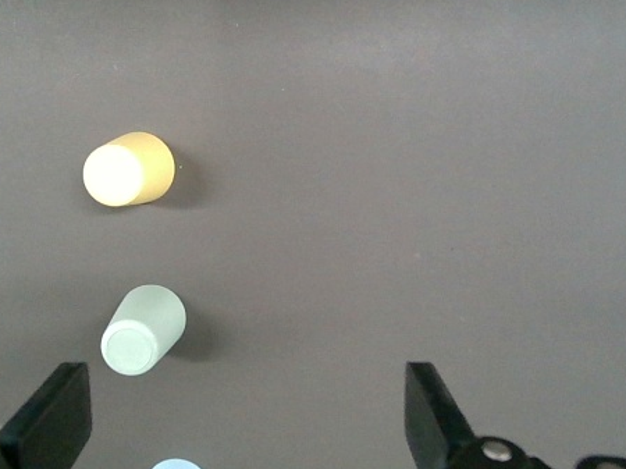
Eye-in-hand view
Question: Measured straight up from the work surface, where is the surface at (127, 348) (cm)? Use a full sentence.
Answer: Relative to the work surface, the height of the surface at (127, 348) is 9.0 cm.

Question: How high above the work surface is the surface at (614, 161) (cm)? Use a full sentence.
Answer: Measured up from the work surface, the surface at (614, 161) is at 0.0 cm.

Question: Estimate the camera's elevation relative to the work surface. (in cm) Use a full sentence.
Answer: The camera is 56.9 cm above the work surface.

